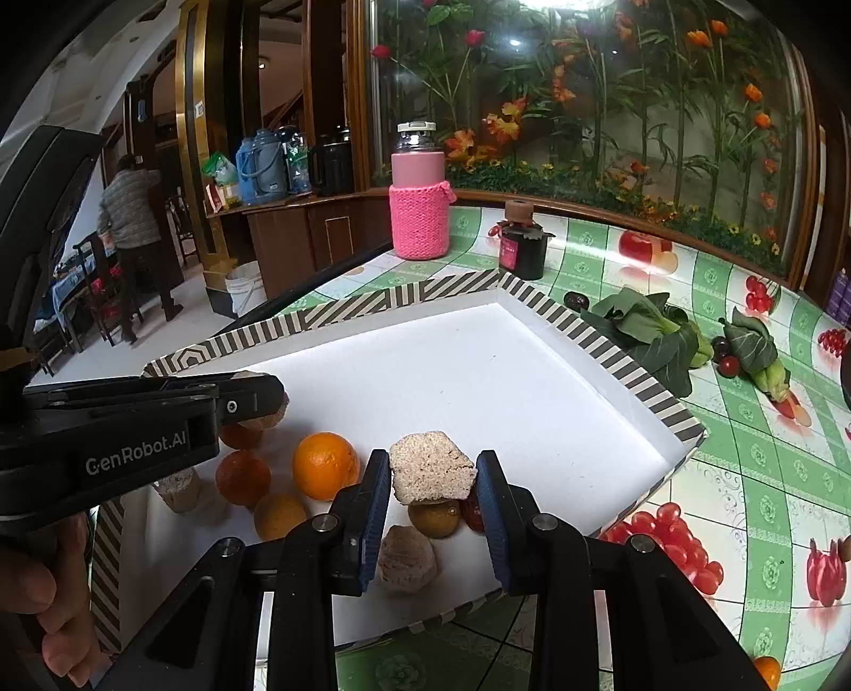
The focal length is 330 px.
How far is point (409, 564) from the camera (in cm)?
11.4
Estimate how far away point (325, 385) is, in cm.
22.5
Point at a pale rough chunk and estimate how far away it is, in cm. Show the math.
Pixel: (430, 469)
Edges: (429, 431), (436, 500)
Span in the image = sqrt((436 - 429)**2 + (500 - 431)**2) = 69 px
Physical span ~ 2.6 cm
Distance from the camera = focal length * physical span / span in the image = 330 * 2.6 / 69 = 12.4 cm
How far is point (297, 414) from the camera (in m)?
0.203
